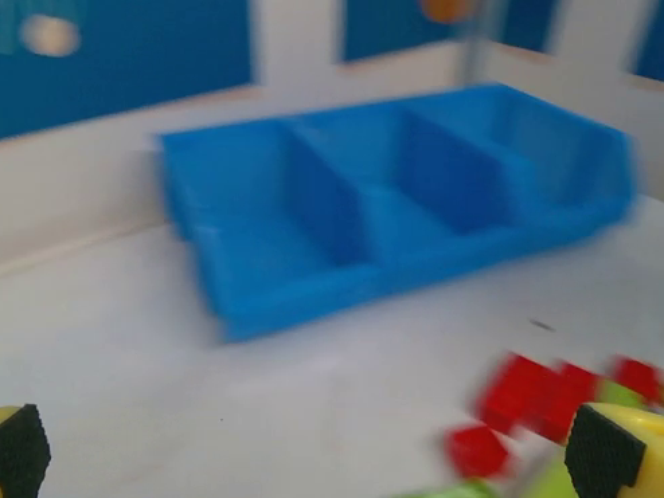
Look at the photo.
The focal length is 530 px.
How far from the camera would you say the spot at pixel (213, 325) is?
A: 166 mm B: 276 mm C: 766 mm D: 460 mm
Answer:
D
Estimate depth: the spot at pixel (519, 329).
A: 473 mm B: 842 mm
Answer:
A
Which is farther out, the spot at pixel (261, 101) or the spot at pixel (411, 18)?
A: the spot at pixel (411, 18) B: the spot at pixel (261, 101)
Answer:
A
Of the spot at pixel (260, 161) and the spot at pixel (581, 82), is the latter farther from the camera?
A: Yes B: No
Answer:
A
What's the depth to the spot at pixel (249, 175)?
A: 1000 mm B: 595 mm C: 354 mm
Answer:
B
Estimate how far the spot at pixel (519, 329) lies from the spot at pixel (260, 161) in the physical scene.
A: 320 mm B: 154 mm
Answer:
A
